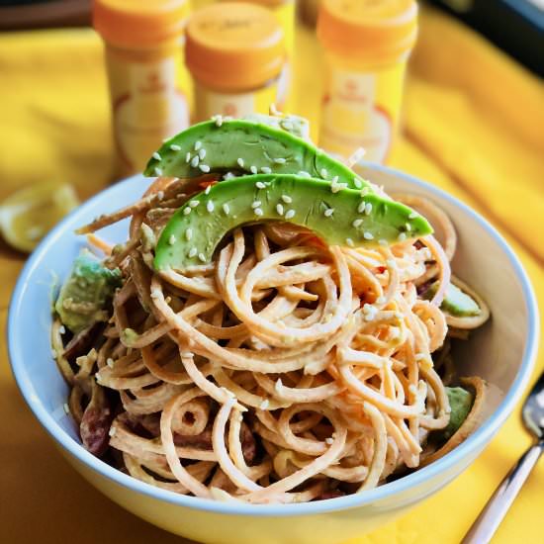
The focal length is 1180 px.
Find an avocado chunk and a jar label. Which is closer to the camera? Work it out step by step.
Avocado chunk: at (281, 206), depth ≈ 36.1 cm
Jar label: at (361, 112), depth ≈ 53.9 cm
Compare the depths: 36.1 < 53.9
Closer to the camera: avocado chunk
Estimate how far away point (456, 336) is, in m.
0.418
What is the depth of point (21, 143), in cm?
60.6
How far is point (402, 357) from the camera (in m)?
0.386
